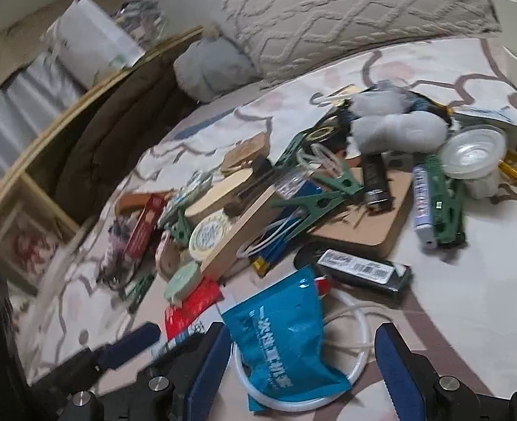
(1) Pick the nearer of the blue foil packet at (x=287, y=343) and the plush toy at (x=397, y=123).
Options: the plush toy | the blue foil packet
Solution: the blue foil packet
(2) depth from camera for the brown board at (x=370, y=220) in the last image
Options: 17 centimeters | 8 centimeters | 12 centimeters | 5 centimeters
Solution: 17 centimeters
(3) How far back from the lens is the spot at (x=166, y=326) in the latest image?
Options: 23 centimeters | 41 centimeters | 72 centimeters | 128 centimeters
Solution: 23 centimeters
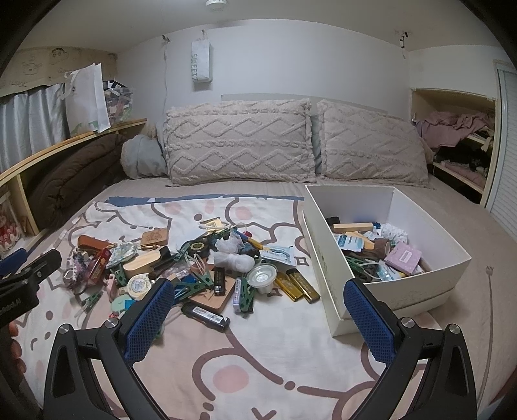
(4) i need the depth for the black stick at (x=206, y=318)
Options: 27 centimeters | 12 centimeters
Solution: 27 centimeters
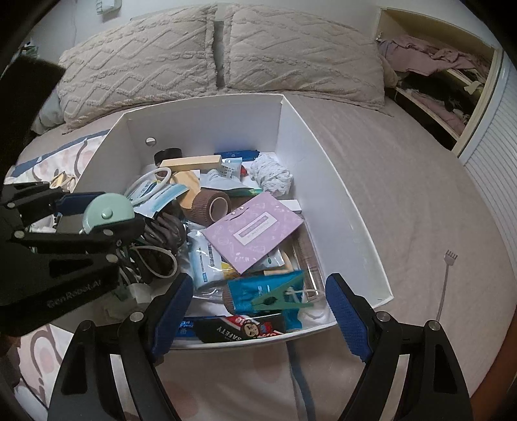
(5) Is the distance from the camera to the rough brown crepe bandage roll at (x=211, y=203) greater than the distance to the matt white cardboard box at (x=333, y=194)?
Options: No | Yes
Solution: Yes
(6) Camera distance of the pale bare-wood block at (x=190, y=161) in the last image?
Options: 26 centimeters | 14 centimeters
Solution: 26 centimeters
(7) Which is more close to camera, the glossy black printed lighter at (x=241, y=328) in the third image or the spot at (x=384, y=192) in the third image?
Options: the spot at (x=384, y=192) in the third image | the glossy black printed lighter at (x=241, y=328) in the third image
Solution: the glossy black printed lighter at (x=241, y=328) in the third image
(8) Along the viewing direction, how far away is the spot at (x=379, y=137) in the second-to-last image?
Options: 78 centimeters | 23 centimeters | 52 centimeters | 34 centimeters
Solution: 78 centimeters
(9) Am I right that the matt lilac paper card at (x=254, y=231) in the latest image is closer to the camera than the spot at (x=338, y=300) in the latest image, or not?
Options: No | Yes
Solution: No
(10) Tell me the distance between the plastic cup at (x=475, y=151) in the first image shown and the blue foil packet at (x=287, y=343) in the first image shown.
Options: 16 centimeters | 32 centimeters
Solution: 16 centimeters
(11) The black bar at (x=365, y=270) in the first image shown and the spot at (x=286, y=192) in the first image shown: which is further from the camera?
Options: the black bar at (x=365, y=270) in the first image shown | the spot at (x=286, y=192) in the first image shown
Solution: the spot at (x=286, y=192) in the first image shown
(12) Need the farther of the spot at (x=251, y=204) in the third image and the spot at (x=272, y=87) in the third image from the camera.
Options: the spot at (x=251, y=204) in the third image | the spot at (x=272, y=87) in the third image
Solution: the spot at (x=272, y=87) in the third image
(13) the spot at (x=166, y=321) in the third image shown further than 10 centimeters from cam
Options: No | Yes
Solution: No
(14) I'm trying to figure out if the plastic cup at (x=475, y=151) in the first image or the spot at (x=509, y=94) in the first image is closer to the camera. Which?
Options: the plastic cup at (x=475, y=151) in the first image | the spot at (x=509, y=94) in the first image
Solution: the plastic cup at (x=475, y=151) in the first image
